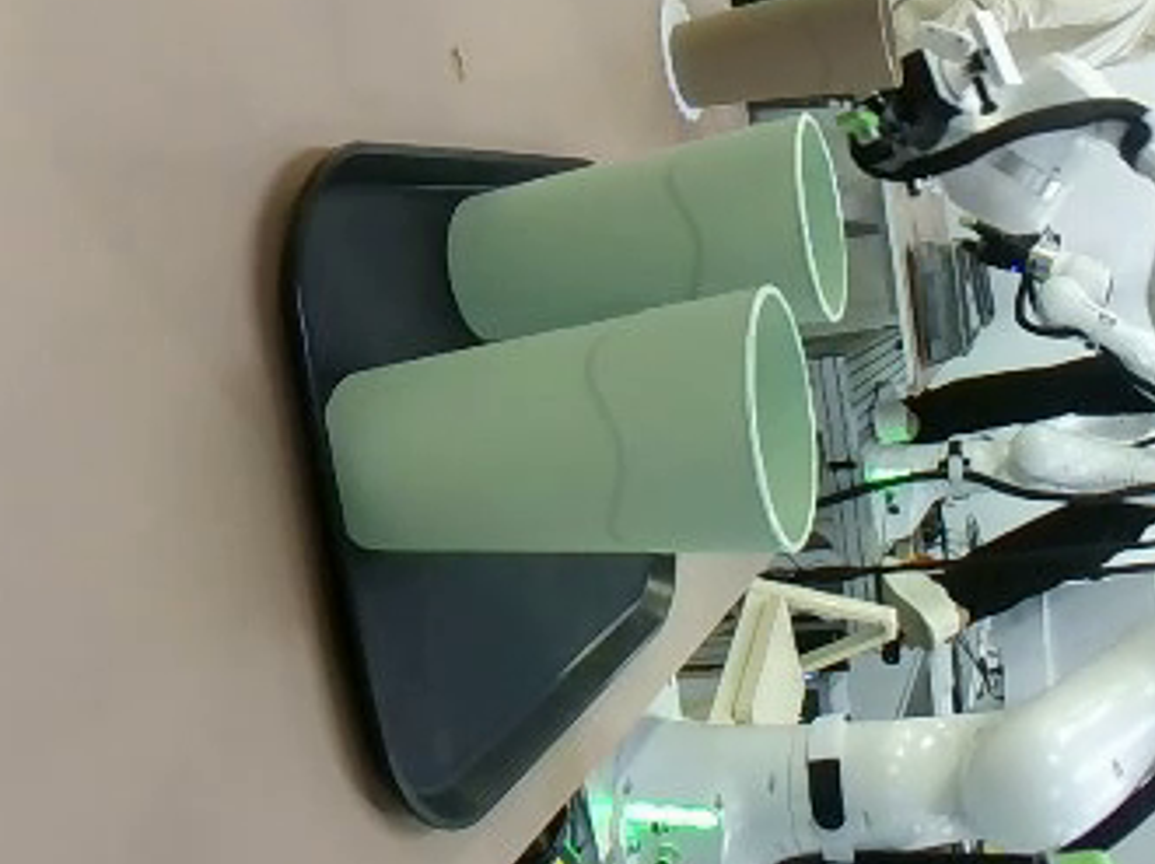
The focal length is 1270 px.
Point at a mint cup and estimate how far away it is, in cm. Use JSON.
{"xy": [659, 428], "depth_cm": 36.6}
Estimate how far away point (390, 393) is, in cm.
40.8
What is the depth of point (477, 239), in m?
0.496
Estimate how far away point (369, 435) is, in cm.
40.5
